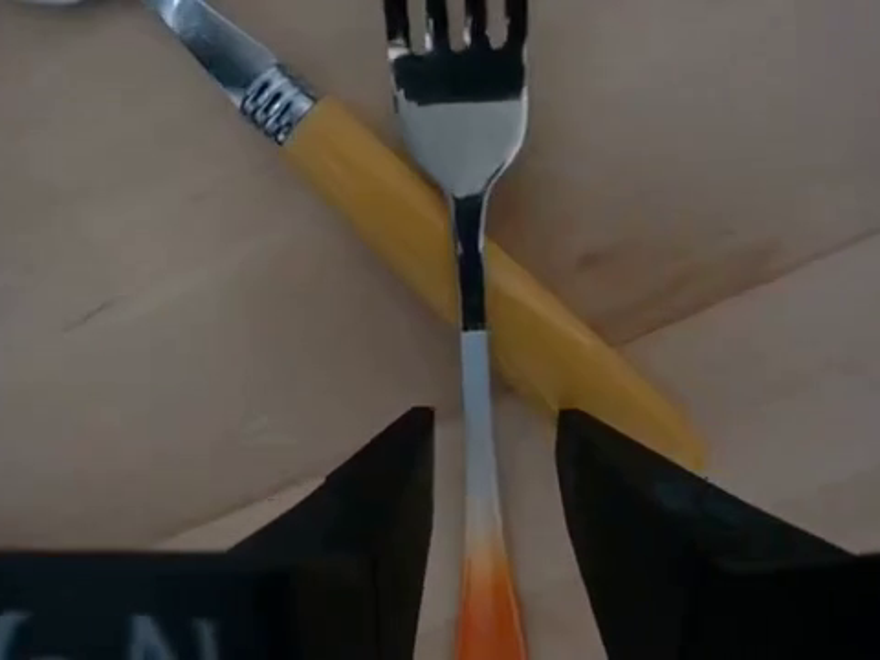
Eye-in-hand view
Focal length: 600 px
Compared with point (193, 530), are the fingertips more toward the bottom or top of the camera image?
top
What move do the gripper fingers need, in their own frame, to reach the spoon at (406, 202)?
0.7in left / 1.7in up / 0.2in forward
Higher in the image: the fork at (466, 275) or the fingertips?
the fork at (466, 275)
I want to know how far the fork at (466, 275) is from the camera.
4.0in
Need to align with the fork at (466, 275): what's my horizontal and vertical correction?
0.3in left / 1.2in up
